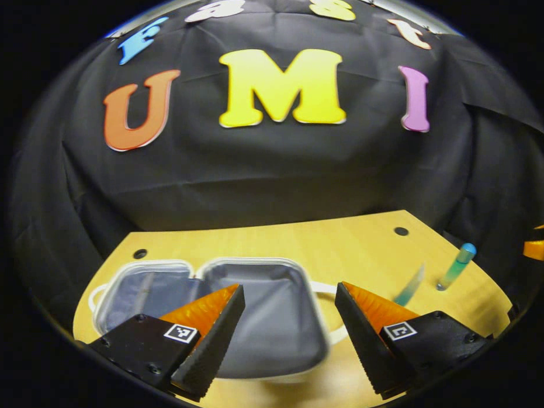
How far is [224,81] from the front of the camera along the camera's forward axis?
1.243ft

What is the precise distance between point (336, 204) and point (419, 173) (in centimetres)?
34.2

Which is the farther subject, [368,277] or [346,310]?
[368,277]

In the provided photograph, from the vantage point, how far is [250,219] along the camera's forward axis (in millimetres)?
557

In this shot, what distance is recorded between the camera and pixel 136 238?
0.508 meters

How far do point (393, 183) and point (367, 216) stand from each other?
6.32 inches

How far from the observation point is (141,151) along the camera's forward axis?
0.443 m

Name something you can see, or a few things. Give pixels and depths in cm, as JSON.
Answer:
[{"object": "white grey-lined suitcase", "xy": [264, 323], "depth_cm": 26.3}]

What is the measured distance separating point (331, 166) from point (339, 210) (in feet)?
0.549

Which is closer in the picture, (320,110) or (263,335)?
(263,335)

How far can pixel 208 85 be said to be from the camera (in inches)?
15.01

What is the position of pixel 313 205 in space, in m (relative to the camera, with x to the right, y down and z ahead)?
(0.124, 0.005, 0.546)

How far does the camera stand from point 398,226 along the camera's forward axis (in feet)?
1.667

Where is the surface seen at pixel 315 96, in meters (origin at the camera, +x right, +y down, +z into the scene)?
(0.104, -0.320, 0.400)

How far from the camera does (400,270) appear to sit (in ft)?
1.110

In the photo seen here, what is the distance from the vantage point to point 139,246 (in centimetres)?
46.9

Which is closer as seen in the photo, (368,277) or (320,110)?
(368,277)

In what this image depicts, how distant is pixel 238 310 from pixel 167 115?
54.8cm
